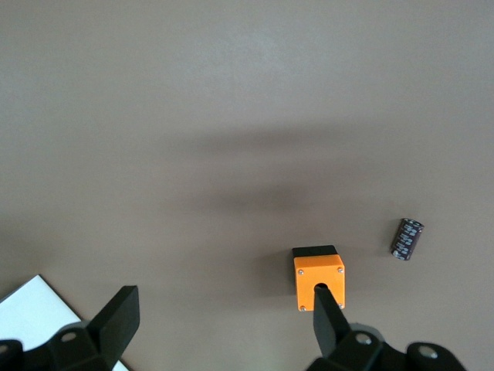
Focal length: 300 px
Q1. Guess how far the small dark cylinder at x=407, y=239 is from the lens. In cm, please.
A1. 46.7 cm

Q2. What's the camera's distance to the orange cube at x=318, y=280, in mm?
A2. 452 mm

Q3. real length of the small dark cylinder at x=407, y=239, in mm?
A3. 68 mm

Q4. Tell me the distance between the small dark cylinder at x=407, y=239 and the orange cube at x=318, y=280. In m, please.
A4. 0.157 m

